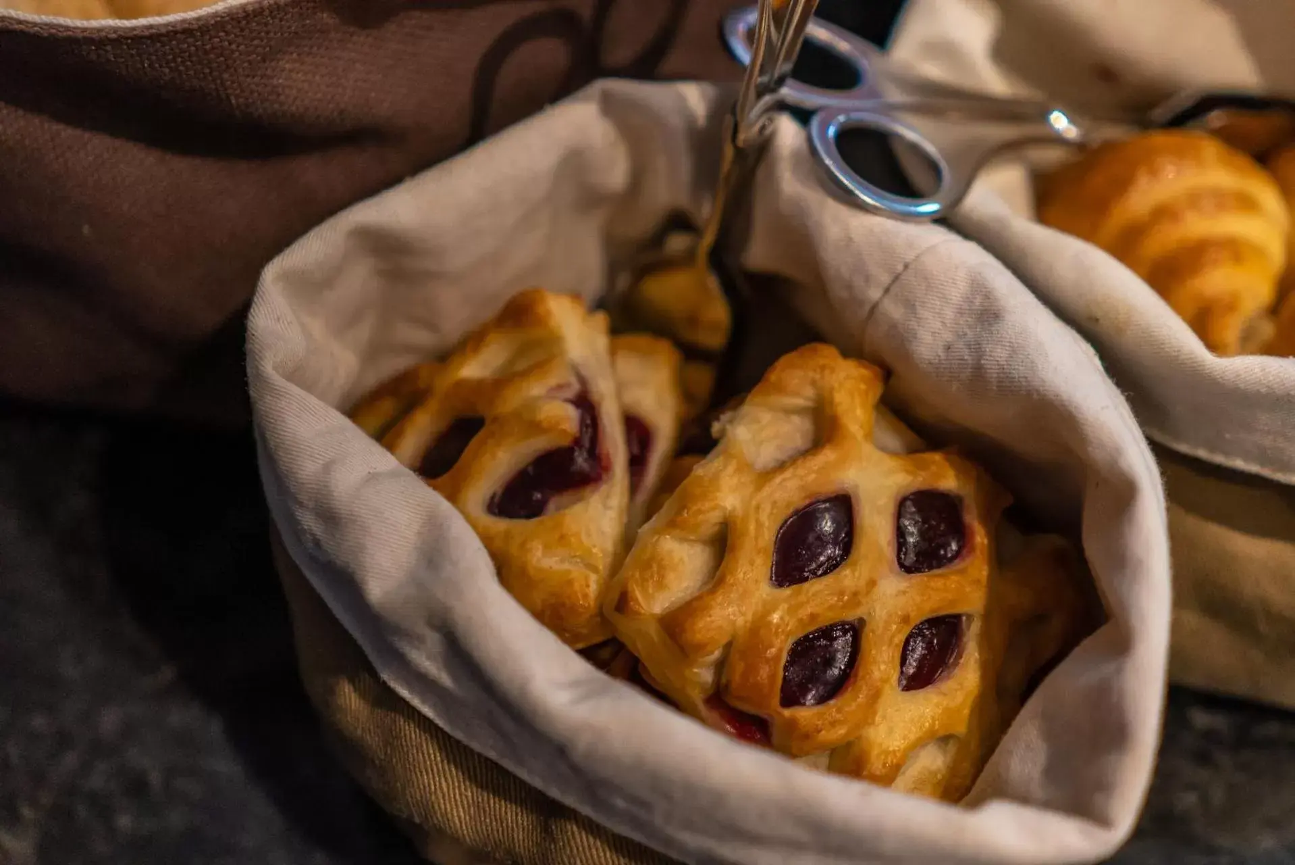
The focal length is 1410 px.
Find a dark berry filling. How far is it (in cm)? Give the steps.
Position in the image: (553, 471)
Endpoints: (504, 517), (597, 430)
Apparent span = √((597 - 504)² + (517 - 430)²) = 127 px
Actual span ≈ 3.1 cm
Depth = focal length × actual span / apparent span = 1410 × 3.1 / 127 = 34.4 cm
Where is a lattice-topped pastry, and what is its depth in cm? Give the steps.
Position in the image: (840, 590)
Endpoints: (681, 485), (1019, 699)
Apparent span = √((1019 - 681)² + (699 - 485)²) = 400 px
Actual span ≈ 9.2 cm
Depth = focal length × actual span / apparent span = 1410 × 9.2 / 400 = 32.4 cm
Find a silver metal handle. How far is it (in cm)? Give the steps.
Position in the image: (869, 190)
Endpoints: (809, 122), (948, 209)
Apparent span = √((948 - 809)² + (209 - 122)²) = 164 px
Actual span ≈ 4.2 cm
Depth = focal length × actual span / apparent span = 1410 × 4.2 / 164 = 36.1 cm
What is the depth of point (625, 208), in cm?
40.6
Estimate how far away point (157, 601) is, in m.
0.371
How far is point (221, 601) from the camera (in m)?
0.375
